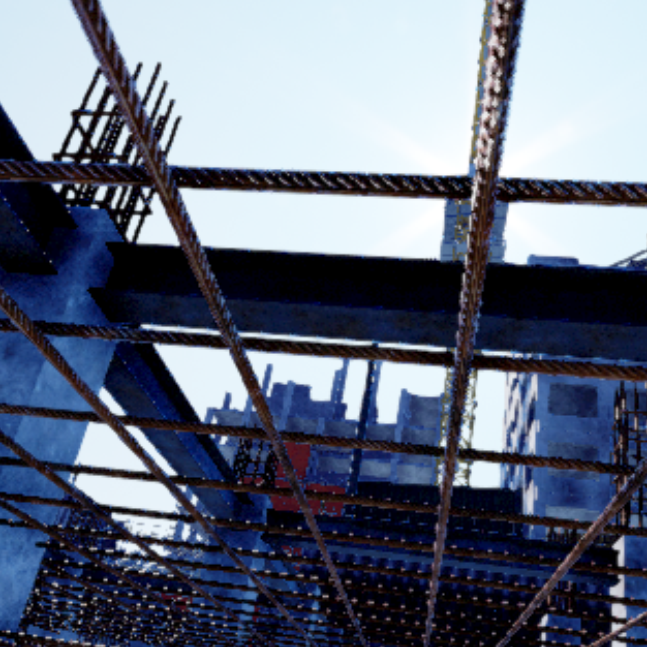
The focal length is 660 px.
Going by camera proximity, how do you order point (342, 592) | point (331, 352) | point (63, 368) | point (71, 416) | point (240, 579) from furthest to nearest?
point (240, 579), point (342, 592), point (71, 416), point (63, 368), point (331, 352)

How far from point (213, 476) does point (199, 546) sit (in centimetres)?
424

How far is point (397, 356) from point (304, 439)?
530 mm

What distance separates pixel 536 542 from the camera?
302 inches

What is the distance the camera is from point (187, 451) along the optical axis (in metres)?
6.04

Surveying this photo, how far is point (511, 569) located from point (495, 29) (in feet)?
25.9

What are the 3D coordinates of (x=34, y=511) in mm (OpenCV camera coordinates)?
(-1590, 1057, 3561)

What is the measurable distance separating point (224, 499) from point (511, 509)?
16407mm

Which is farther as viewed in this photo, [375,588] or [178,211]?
[375,588]

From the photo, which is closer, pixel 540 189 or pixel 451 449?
pixel 540 189

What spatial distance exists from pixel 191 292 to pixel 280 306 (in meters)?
0.64

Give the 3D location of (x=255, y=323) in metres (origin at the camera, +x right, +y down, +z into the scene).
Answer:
(-0.41, 0.04, 4.07)

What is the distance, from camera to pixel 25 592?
11.4ft

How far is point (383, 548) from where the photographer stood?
314 inches

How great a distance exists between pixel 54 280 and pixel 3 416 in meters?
0.89

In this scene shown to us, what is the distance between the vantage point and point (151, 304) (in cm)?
410

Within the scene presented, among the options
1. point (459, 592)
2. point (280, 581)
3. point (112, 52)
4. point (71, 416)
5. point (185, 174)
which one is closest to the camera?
point (112, 52)

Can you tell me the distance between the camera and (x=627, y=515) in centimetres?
764

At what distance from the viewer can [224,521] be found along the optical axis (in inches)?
103

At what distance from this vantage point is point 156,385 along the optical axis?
18.6 ft

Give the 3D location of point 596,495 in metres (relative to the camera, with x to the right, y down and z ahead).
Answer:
(15.36, 9.78, 35.58)

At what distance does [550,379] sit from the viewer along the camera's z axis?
40.2m

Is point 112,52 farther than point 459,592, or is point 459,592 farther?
point 459,592
